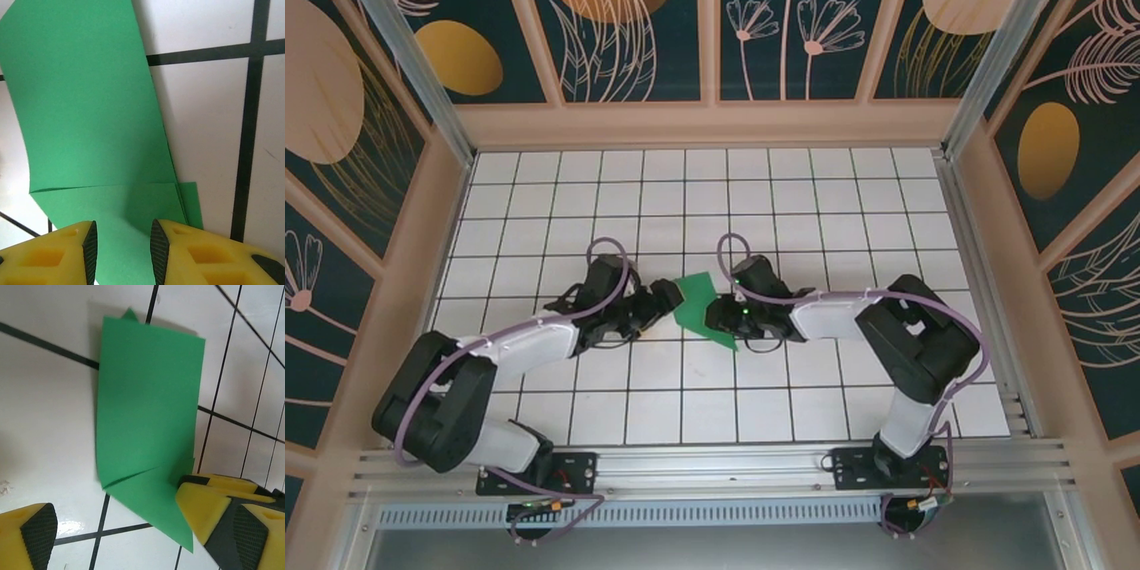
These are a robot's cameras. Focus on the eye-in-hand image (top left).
- the paper at column 91, row 119 along-axis distance ahead of gripper: 0.03 m
- the paper at column 91, row 119 vertical displacement from fingertip boresight, wrist camera: Up 0.03 m
